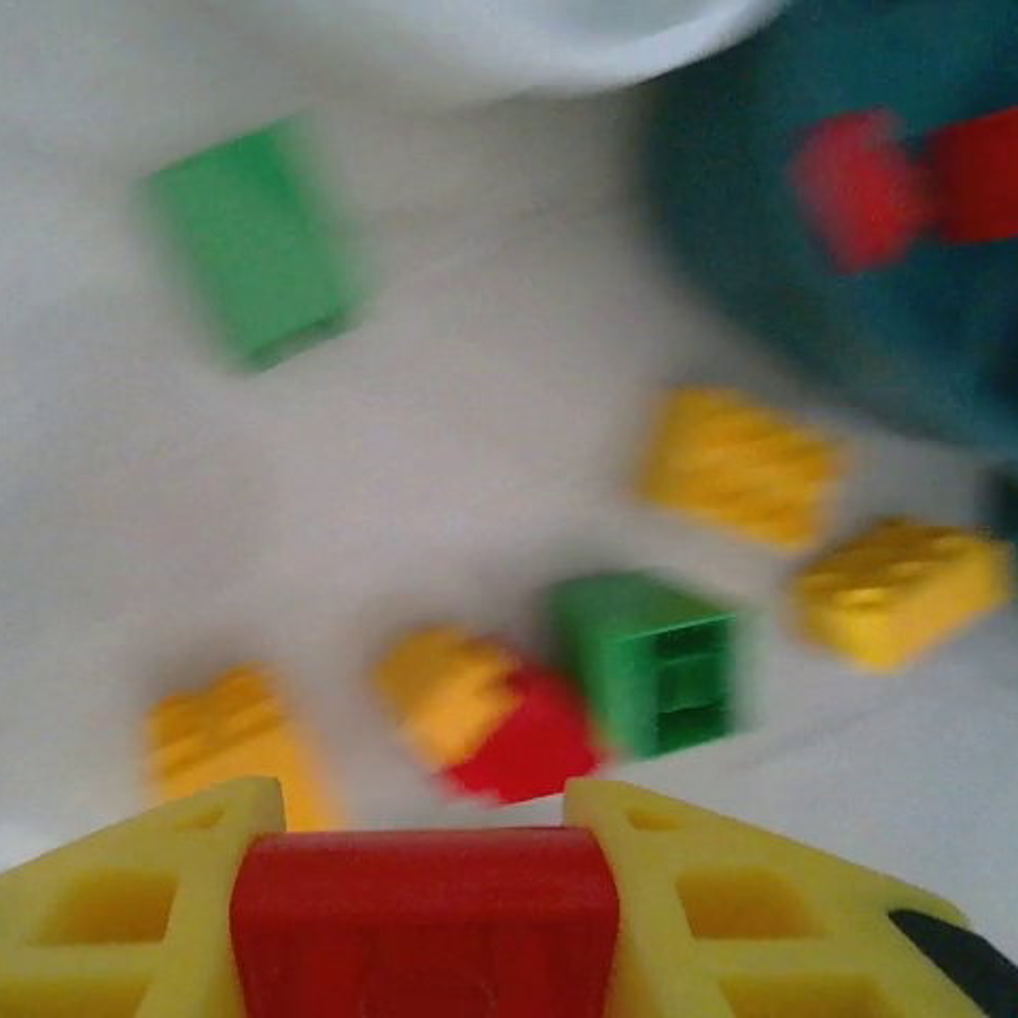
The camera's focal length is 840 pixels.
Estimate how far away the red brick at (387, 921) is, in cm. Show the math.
True span ≈ 3.0 cm
Edges: (232, 921), (618, 921)
Span in pixels = 618 - 232 = 386 px
Depth = focal length * true span / span in pixels = 840 * 3.0 / 386 = 6.5 cm
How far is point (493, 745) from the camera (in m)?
0.185
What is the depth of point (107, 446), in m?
0.176
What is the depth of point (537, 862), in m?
0.067
